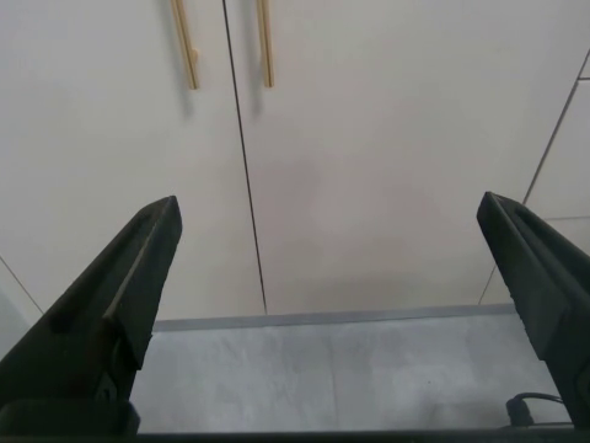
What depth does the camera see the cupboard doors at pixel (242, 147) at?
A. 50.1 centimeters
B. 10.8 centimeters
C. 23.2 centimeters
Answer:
A
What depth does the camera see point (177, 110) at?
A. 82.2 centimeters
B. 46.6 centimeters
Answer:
B
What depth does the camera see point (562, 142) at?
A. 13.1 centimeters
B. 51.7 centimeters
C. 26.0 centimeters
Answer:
B
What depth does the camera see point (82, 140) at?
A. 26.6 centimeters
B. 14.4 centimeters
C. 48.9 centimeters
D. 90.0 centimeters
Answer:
C
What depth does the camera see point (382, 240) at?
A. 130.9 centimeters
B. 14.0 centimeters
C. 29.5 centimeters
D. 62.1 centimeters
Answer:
D
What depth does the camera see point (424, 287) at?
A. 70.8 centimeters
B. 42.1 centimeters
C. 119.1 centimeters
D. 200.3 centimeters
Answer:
A
